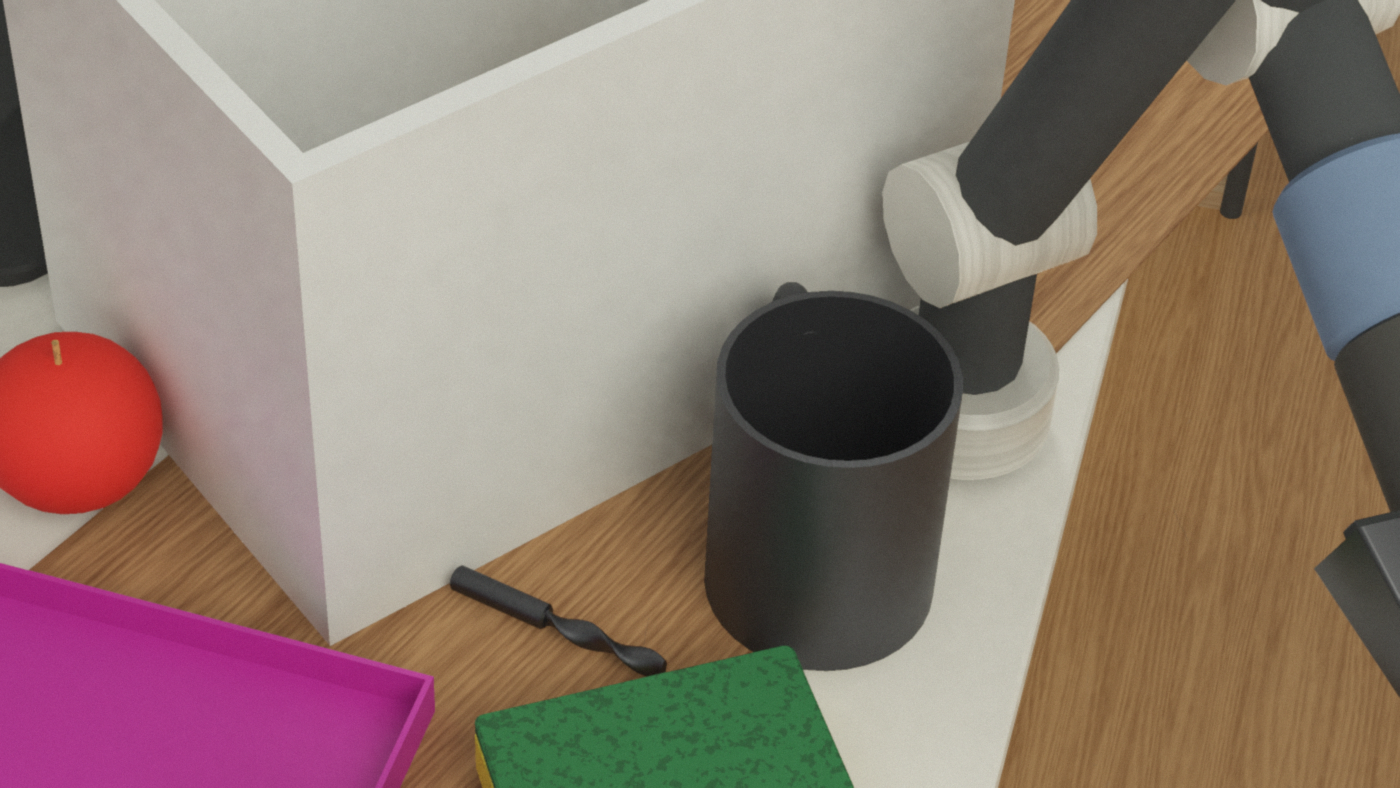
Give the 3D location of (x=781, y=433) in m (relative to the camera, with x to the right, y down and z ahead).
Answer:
(0.030, 0.014, 1.080)

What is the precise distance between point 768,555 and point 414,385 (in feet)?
0.443

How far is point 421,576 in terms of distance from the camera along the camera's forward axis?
1064 millimetres

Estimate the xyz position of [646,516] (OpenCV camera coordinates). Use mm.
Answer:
(-20, 45, 1103)

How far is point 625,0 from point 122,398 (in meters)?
0.301

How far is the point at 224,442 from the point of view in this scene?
1.055 meters

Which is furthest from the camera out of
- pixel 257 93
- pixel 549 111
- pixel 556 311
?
pixel 257 93

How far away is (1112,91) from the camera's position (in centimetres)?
93.7

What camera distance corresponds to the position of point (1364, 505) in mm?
2058

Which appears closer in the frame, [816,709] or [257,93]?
[816,709]

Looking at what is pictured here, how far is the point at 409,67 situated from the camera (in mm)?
1185

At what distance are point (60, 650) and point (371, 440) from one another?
145 millimetres

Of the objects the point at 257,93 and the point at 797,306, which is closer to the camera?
the point at 797,306

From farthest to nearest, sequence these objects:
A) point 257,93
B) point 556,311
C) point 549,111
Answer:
1. point 257,93
2. point 556,311
3. point 549,111

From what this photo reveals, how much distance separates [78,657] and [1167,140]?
51.2 cm

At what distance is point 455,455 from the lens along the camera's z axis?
1.032 m

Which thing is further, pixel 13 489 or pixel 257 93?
pixel 257 93

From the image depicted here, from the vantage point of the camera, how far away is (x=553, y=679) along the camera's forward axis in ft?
3.439

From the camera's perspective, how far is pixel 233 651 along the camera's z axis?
1.043m

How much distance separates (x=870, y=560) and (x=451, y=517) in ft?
0.498

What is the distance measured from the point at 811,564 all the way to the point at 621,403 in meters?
0.106

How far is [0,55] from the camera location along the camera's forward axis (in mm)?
1260

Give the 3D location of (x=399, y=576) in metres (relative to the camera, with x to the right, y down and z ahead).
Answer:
(-0.107, 0.065, 1.056)
